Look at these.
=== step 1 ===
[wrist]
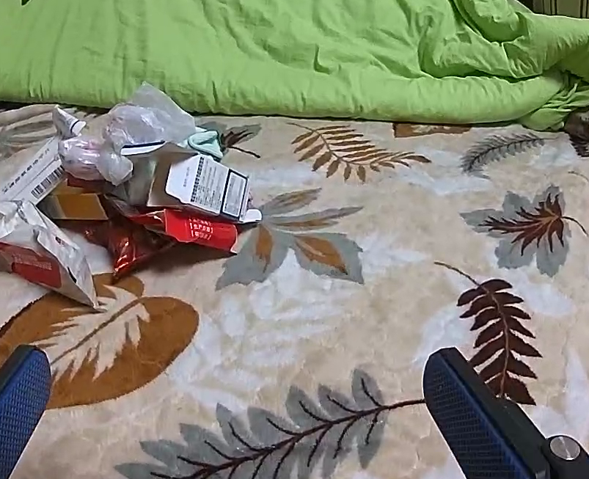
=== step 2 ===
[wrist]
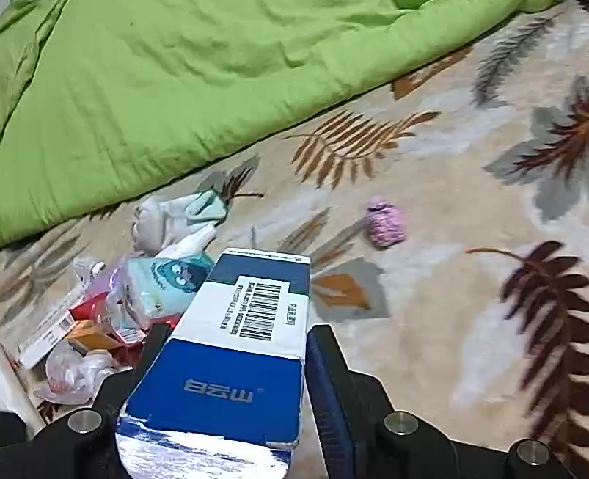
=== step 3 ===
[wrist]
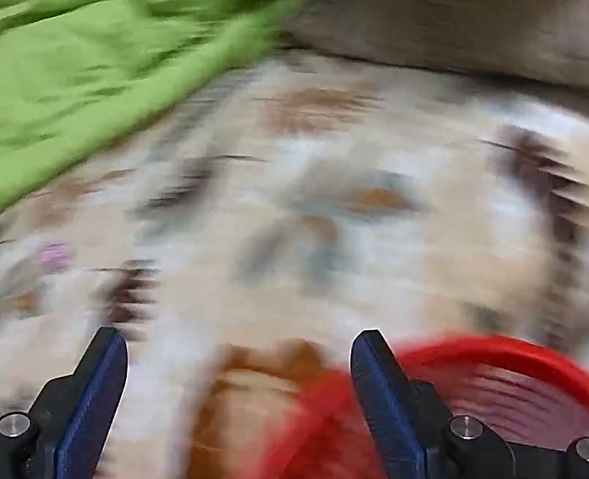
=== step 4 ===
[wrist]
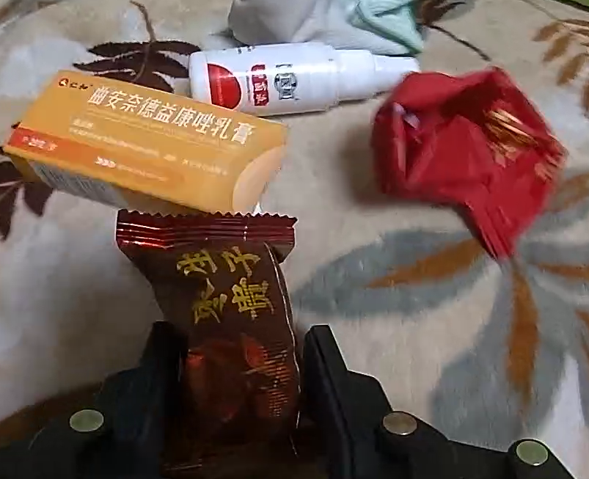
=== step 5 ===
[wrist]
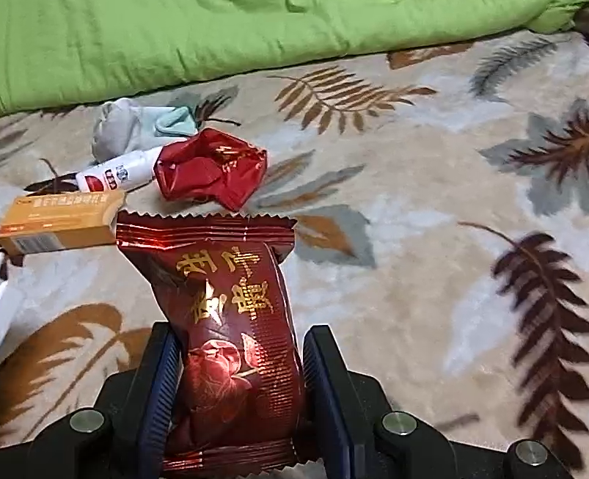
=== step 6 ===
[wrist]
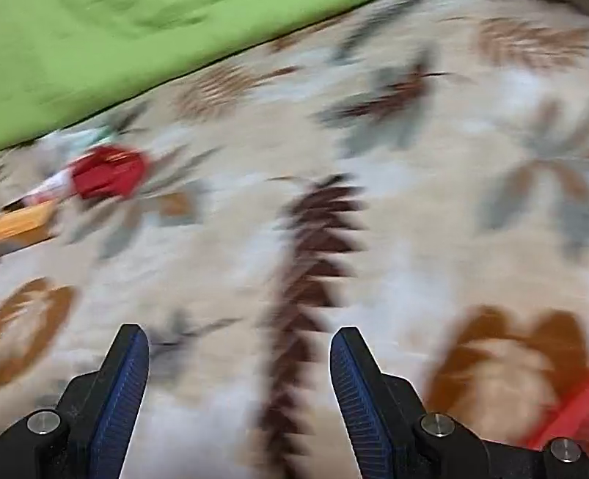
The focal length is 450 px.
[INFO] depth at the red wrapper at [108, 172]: 42 cm
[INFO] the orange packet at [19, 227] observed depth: 41 cm
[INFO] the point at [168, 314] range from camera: 30 cm
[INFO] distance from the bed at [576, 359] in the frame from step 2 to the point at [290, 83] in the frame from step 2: 45 cm
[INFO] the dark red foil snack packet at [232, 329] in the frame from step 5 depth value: 10 cm
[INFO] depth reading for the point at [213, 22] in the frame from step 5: 50 cm
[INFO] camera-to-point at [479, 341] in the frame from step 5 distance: 21 cm
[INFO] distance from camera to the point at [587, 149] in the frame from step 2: 29 cm
